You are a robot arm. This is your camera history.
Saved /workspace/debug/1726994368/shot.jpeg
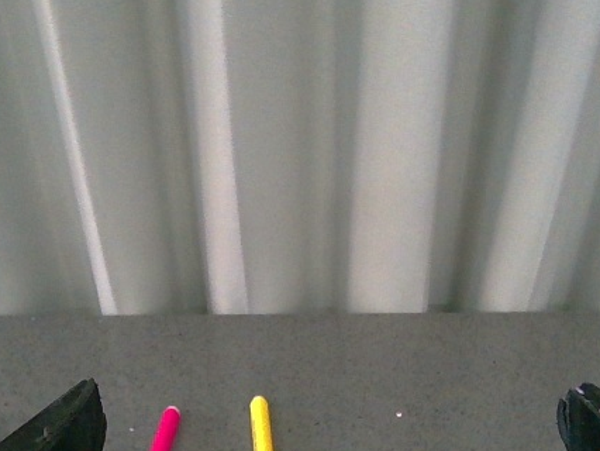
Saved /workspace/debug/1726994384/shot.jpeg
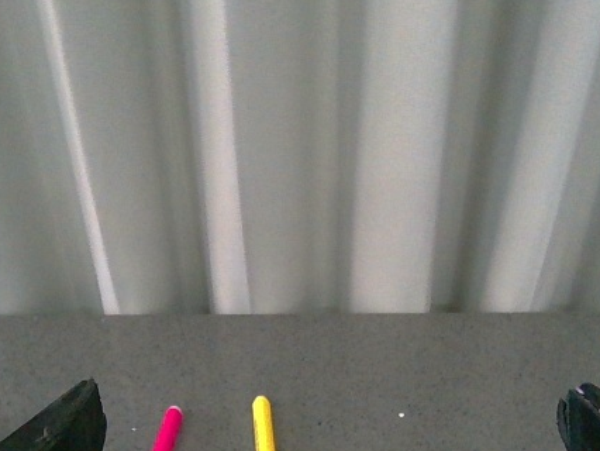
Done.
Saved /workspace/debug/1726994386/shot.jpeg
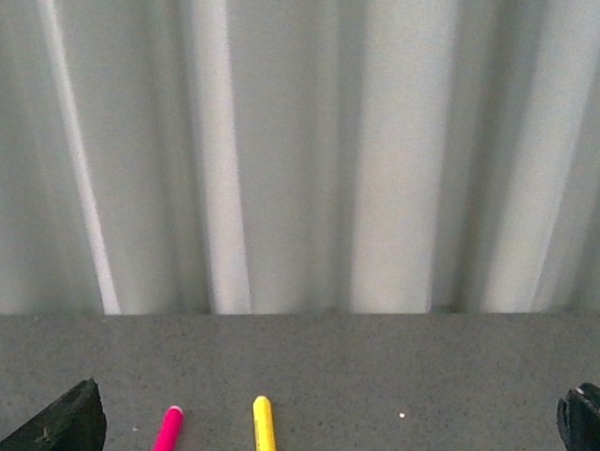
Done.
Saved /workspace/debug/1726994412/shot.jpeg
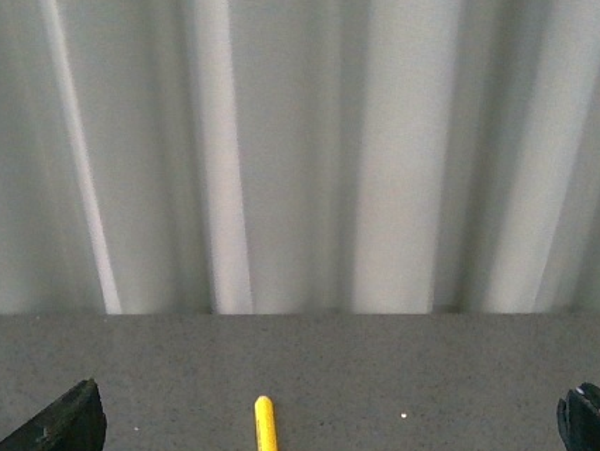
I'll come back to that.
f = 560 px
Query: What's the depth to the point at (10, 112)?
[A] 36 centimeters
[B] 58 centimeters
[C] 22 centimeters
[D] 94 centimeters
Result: B
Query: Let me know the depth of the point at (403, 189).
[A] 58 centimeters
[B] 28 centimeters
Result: A
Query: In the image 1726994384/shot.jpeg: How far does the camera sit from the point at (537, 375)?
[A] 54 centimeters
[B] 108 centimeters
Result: A
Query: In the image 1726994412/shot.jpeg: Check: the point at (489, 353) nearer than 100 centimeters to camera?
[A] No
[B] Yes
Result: B
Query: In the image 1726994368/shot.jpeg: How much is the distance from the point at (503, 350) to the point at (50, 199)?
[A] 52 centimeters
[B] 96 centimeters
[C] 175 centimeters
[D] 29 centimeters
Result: A
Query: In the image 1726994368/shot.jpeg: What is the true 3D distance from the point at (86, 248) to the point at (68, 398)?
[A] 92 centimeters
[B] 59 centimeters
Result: B
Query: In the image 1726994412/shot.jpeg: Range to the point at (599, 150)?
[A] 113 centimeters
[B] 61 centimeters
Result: B
